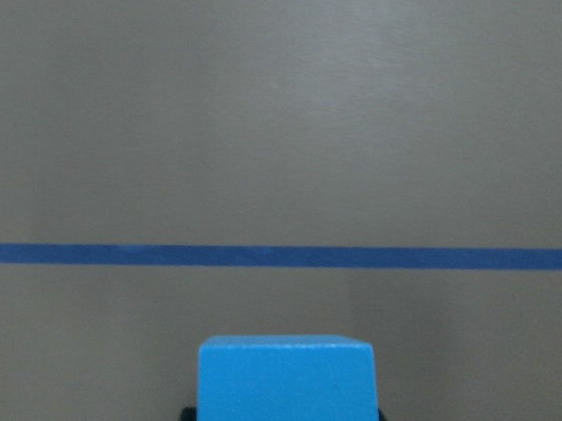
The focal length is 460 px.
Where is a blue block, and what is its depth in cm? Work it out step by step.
Pixel: (256, 378)
Endpoints: (199, 378), (374, 378)
Apparent size = 374 − 199 = 175 px
Physical size ≈ 5.0 cm
Distance from the camera = focal length × physical size ÷ apparent size = 460 × 5.0 ÷ 175 = 13.1 cm
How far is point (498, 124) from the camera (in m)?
0.233
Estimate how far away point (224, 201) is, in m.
0.231
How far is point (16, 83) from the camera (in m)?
0.250
